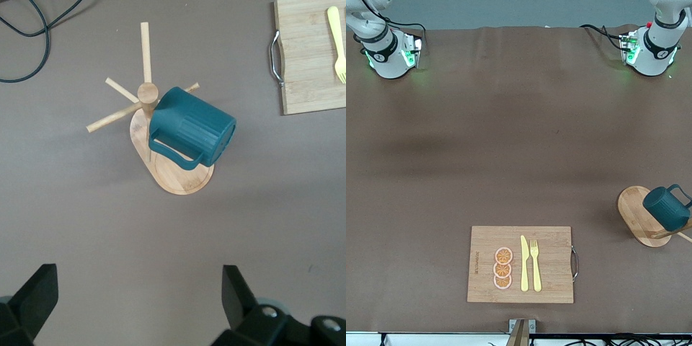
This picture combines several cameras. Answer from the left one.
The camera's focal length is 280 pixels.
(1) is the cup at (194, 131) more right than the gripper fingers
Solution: yep
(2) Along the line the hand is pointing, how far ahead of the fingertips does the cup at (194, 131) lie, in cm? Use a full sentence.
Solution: For the fingertips to be even with the cup at (194, 131), the arm must advance 20.4 cm.
